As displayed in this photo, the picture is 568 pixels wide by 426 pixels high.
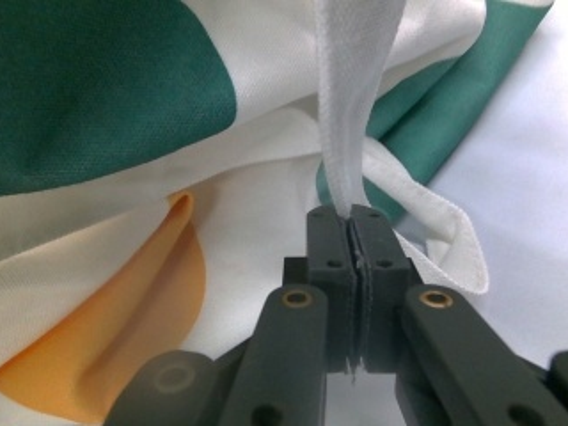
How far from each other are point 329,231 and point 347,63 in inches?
1.52

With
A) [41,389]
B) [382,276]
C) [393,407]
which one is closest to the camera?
[382,276]

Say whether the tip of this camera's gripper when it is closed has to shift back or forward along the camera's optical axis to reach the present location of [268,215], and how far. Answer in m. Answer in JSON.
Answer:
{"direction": "forward", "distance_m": 0.060}

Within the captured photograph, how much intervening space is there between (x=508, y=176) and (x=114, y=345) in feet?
0.56

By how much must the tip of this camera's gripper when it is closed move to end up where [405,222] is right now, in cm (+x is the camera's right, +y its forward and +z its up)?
(3.6, 5.0, 0.2)

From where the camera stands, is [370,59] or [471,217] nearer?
[370,59]

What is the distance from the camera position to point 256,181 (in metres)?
0.18

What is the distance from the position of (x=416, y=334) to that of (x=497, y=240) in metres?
0.10

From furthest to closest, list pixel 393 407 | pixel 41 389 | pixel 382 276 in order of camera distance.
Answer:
pixel 41 389 → pixel 393 407 → pixel 382 276

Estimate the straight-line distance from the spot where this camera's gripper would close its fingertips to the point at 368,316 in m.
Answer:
0.04

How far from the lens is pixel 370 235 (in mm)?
90

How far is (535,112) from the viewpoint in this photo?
165mm

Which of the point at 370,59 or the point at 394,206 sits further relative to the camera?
the point at 394,206

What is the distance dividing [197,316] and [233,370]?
96mm

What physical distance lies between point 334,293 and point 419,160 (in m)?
0.10

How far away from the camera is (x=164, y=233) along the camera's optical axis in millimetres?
165

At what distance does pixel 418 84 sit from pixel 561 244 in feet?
0.28

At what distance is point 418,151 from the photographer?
0.16 metres

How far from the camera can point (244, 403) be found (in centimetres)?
4.9

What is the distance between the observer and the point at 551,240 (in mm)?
138

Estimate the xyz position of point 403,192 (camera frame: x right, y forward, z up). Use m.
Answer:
(0.047, 0.148, 0.008)

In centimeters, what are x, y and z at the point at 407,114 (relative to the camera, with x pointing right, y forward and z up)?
(5.5, 16.9, 4.4)

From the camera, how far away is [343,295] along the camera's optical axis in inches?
3.09

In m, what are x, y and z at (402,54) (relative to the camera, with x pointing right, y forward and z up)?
(0.043, 0.136, 0.057)

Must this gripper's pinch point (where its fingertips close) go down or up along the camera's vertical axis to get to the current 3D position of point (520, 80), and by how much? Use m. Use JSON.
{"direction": "up", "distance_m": 0.070}

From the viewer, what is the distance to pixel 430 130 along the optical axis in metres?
0.16

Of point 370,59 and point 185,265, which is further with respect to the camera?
point 185,265
